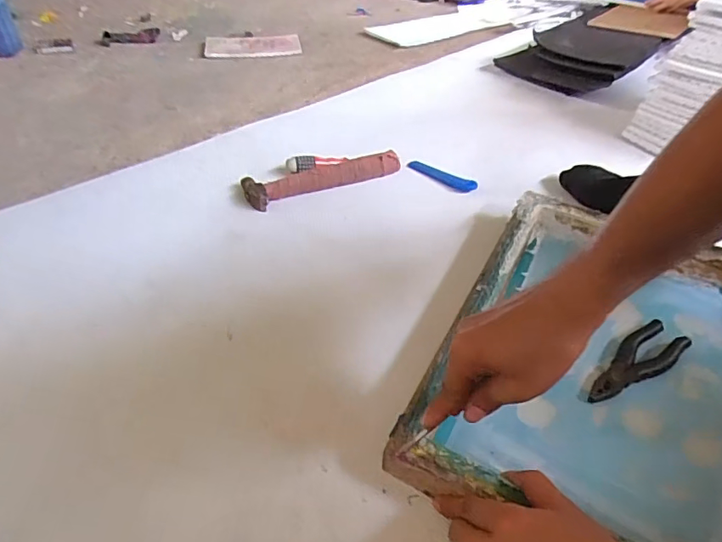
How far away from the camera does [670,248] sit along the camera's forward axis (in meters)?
0.32

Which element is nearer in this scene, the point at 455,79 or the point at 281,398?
the point at 281,398

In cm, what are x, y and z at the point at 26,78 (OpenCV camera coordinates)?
(-75.3, -43.3, 110.3)

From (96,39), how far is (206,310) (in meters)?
1.11

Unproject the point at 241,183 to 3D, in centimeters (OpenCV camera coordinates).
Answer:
(-18.6, -13.7, 76.3)

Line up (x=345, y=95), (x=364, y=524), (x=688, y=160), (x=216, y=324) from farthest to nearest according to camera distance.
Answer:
(x=345, y=95) > (x=216, y=324) > (x=364, y=524) > (x=688, y=160)

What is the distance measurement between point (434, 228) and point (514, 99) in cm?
48.8

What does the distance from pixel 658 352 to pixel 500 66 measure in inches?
32.44

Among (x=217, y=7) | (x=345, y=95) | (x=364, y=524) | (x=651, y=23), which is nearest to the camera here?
(x=364, y=524)

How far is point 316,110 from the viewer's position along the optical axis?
0.97 meters

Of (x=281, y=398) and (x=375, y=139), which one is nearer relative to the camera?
(x=281, y=398)

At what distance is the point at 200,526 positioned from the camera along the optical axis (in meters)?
0.40

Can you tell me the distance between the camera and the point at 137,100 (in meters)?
1.07

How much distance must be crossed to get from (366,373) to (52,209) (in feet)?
1.70

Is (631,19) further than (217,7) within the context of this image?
No

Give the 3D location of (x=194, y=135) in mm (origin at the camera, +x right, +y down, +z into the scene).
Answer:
(-331, -270, 977)

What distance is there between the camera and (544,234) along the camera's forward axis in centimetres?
67.8

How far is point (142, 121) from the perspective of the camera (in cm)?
101.5

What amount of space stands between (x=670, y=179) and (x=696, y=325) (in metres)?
0.33

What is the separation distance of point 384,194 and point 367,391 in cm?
36.5

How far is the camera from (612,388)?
0.50 m

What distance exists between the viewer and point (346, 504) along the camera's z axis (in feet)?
1.37

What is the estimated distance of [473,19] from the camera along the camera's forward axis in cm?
151.0
